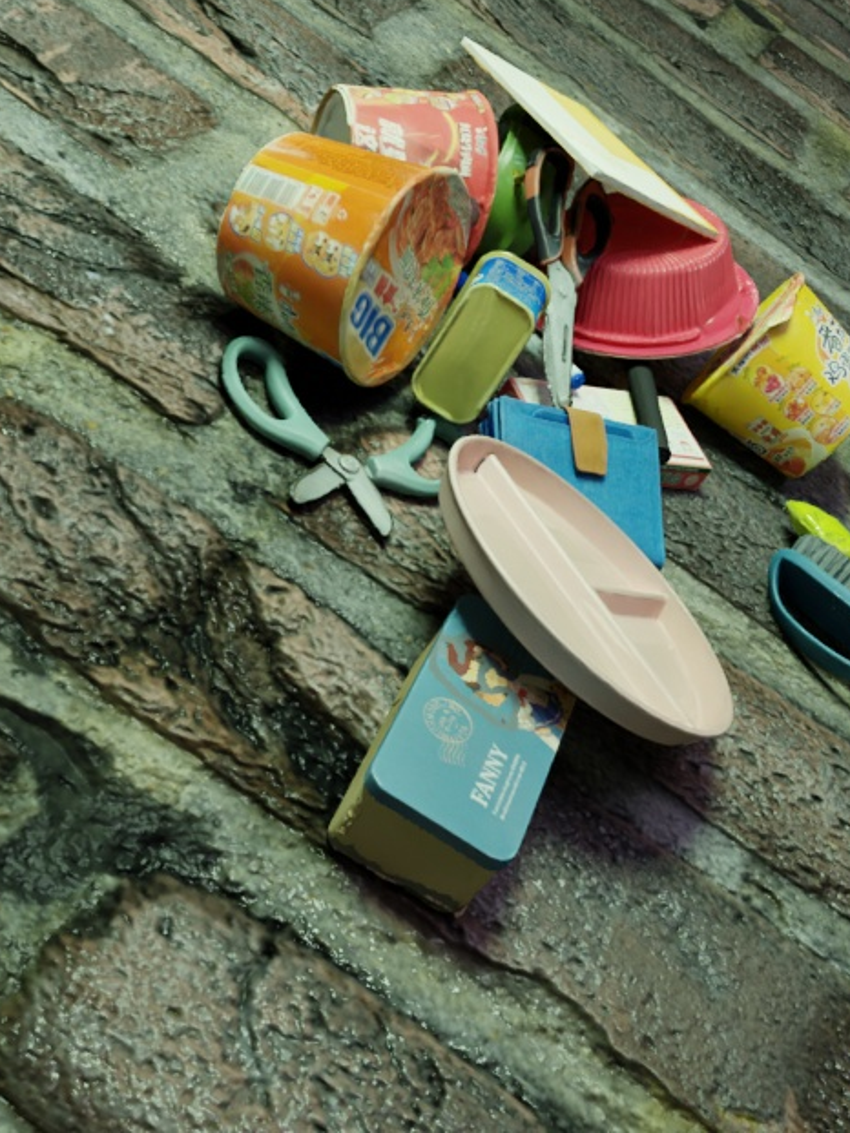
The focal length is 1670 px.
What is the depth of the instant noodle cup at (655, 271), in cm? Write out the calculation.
Edges: (577, 291), (758, 293)
True span across the line of sight ≈ 14.0 cm
Apparent span = sqrt((758 - 577)^2 + (293 - 291)^2) = 181 px
Distance from the camera = focal length * true span / apparent span = 1670 * 14.0 / 181 = 129.2 cm
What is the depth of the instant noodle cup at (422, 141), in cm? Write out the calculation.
Edges: (325, 92), (486, 220)
True span across the line of sight ≈ 15.0 cm
Apparent span = sqrt((486 - 325)^2 + (220 - 92)^2) = 206 px
Distance from the camera = focal length * true span / apparent span = 1670 * 15.0 / 206 = 121.6 cm
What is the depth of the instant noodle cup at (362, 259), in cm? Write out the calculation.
Edges: (232, 190), (450, 299)
True span across the line of sight ≈ 15.8 cm
Apparent span = sqrt((450 - 232)^2 + (299 - 190)^2) = 244 px
Distance from the camera = focal length * true span / apparent span = 1670 * 15.8 / 244 = 108.1 cm
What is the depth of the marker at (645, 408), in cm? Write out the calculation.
Edges: (642, 363), (663, 465)
True span across the line of sight ≈ 7.6 cm
Apparent span = sqrt((663 - 642)^2 + (465 - 363)^2) = 104 px
Distance from the camera = focal length * true span / apparent span = 1670 * 7.6 / 104 = 122.0 cm
